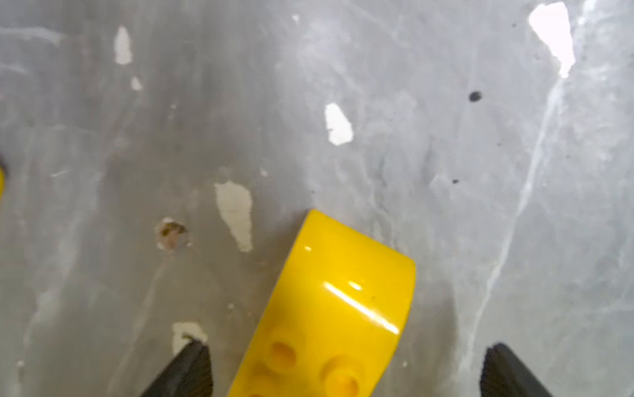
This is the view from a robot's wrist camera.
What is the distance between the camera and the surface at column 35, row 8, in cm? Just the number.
10.7

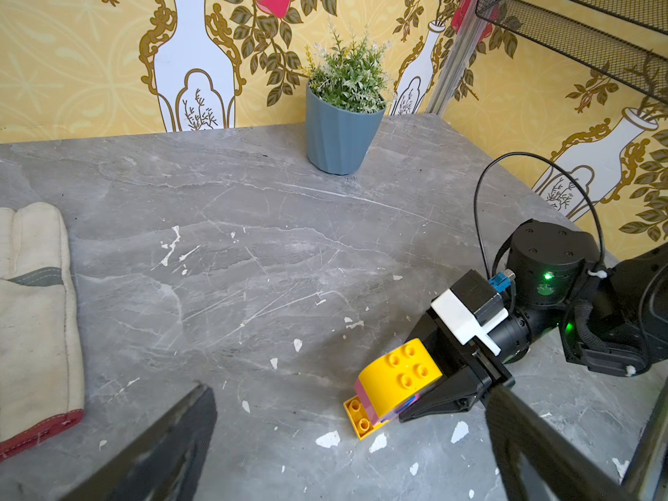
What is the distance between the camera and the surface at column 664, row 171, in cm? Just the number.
51.4

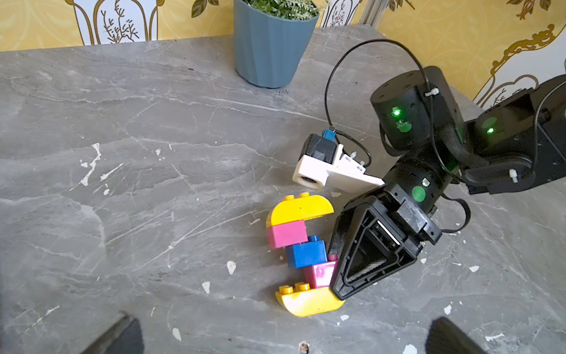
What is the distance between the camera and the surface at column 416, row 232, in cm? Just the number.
26.5

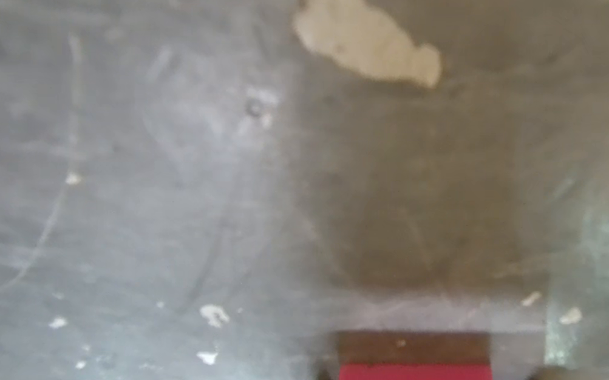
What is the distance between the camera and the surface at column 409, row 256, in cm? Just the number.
6.6

